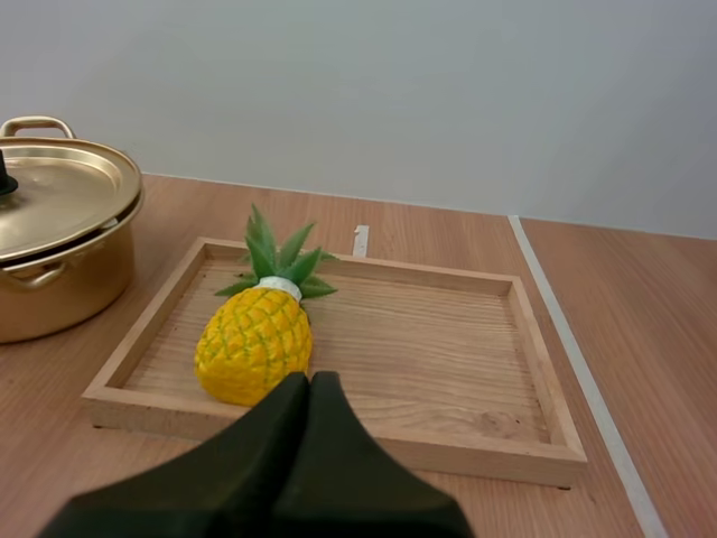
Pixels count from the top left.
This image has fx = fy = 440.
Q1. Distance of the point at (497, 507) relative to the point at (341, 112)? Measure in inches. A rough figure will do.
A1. 14 in

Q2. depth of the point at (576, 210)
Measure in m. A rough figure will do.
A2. 0.47 m

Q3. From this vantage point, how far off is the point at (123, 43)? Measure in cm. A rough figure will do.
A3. 40 cm

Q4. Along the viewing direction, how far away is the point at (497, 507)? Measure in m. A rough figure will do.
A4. 0.22 m

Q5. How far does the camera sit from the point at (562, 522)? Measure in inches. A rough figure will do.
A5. 8 in

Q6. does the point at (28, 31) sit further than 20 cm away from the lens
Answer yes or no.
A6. yes

